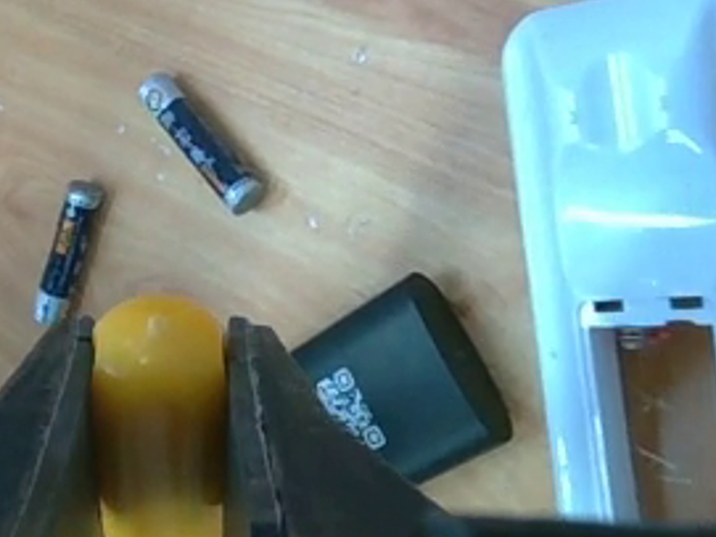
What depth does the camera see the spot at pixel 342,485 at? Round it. 4 in, roughly.
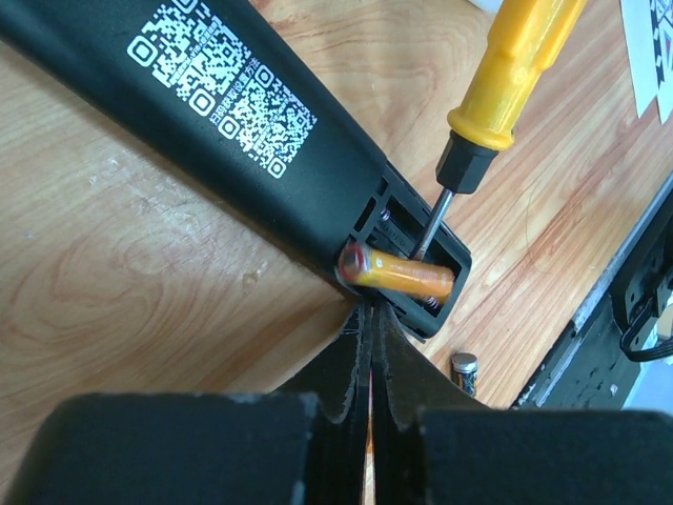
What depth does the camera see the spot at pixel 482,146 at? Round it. 4 in, roughly.
